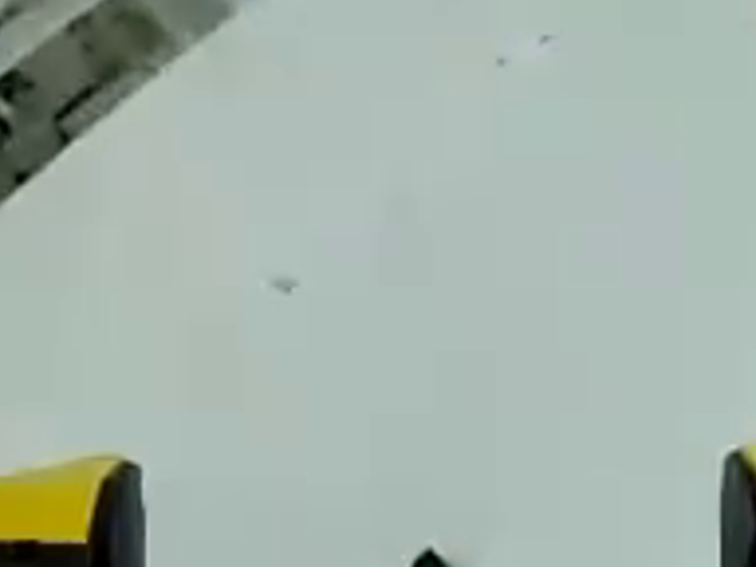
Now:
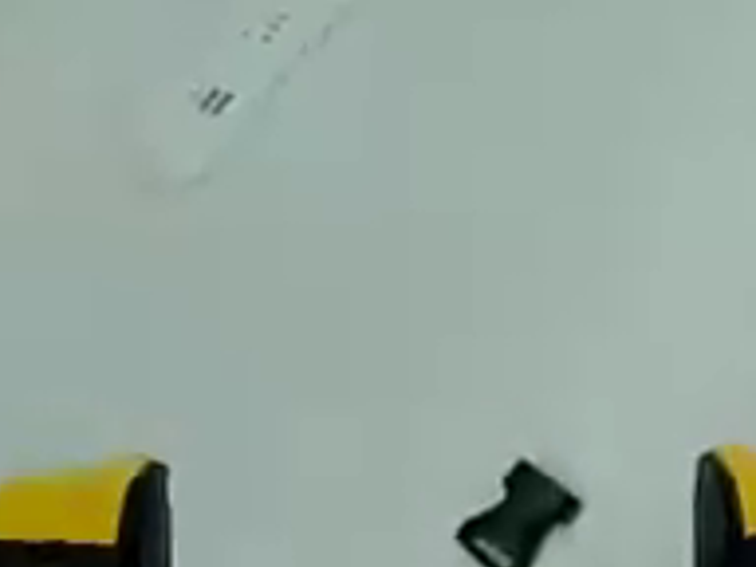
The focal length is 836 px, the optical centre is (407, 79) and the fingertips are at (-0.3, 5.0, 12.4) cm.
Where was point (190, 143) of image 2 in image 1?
[262, 312]
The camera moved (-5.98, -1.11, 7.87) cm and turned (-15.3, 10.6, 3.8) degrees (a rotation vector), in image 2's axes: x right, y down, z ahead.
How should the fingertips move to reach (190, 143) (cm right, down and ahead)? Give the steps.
In image 1: (262, 312)
Lens distortion: small
Without the rotation = (262, 312) rotated by (15.3, -10.6, -3.8) degrees = (113, 102)
Parallax in x = 113 - 190 = -77 px
Pixels from centre = 113 - 407 = -294 px
Depth = (focal length × move right - pixels from centre × move ahead) / parallax = (836 × (-5.98) - (-294) × 7.87) / (-77) = (-4999.28 - (-2313.78)) / (-77) = -2685.5 / (-77) = 34.9 cm
Right of the camera ≈ -9.3 cm
Down from the camera ≈ 2.7 cm
From the fingertips = (right, down, depth) - fingertips = (-9.3, 2.7, 34.9) - (-0.3, 5.0, 12.4) = (-9.0, -2.3, 22.5) cm
If I closed now, would that point be between the fingertips? no
